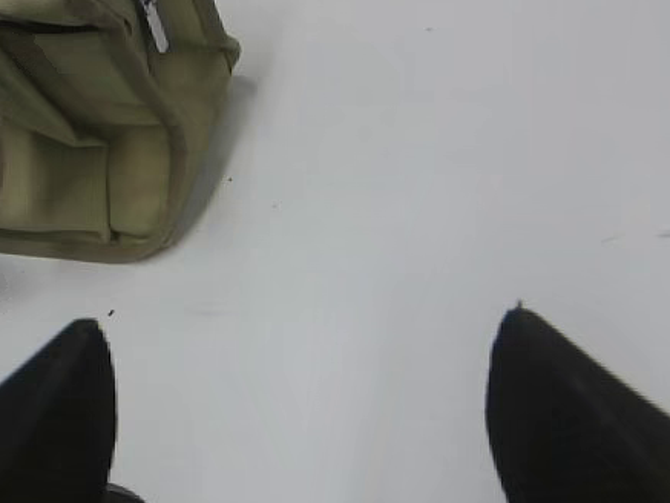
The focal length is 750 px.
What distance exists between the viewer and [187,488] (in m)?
0.349

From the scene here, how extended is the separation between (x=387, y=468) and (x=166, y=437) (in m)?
0.106

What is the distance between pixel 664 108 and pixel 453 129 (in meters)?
0.121

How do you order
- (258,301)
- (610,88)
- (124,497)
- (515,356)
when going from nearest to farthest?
(515,356) → (124,497) → (258,301) → (610,88)

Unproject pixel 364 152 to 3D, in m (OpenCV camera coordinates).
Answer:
(0.017, -0.059, 0.445)

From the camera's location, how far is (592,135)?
0.437 m

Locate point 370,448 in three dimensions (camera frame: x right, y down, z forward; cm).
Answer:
(1.6, 9.1, 35.2)

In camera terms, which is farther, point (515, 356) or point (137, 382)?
point (137, 382)

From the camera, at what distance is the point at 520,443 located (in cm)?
10.9

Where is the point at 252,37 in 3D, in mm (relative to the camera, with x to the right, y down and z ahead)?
(-56, -146, 506)

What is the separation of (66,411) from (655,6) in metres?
0.490

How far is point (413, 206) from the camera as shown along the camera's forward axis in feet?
1.384

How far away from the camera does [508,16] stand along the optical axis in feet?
1.624

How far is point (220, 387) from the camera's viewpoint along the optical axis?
1.227 ft

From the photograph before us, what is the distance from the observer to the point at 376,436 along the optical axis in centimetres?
35.5

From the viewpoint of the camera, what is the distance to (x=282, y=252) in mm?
413

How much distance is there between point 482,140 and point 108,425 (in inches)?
14.15

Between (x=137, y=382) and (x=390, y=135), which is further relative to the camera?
(x=390, y=135)

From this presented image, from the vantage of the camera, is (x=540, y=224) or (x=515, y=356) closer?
(x=515, y=356)

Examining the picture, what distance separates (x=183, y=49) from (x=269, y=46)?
103 mm

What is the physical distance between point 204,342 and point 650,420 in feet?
1.042

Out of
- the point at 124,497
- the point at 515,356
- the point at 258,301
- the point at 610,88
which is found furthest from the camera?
the point at 610,88

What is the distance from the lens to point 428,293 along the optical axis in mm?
391
